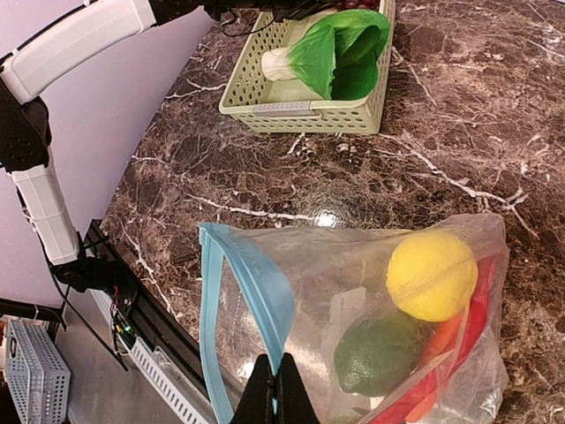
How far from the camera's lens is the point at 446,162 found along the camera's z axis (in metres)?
0.298

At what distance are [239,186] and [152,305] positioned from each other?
25.0cm

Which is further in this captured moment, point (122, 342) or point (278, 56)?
point (122, 342)

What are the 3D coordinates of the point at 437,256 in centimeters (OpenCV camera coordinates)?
(12.5, 3.4, 20.7)

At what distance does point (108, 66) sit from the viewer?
558 mm

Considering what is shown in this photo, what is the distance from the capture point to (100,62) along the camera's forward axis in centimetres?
53.8

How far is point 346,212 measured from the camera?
344 millimetres

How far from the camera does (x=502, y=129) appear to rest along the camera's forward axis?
269mm

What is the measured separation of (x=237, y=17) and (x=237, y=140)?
1.252 ft

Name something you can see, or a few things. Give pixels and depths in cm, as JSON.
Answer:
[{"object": "light blue zipper", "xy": [256, 291], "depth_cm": 9.4}]

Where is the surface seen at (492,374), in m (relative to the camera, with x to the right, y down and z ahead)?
(0.200, 0.149, 0.199)

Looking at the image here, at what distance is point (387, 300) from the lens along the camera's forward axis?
229 millimetres

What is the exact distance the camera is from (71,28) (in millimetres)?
222

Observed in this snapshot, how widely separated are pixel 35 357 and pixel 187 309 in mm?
510

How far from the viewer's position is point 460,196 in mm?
281

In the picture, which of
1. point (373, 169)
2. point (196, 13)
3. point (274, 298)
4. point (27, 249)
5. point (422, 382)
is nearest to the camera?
point (274, 298)

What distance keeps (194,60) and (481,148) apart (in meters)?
0.630
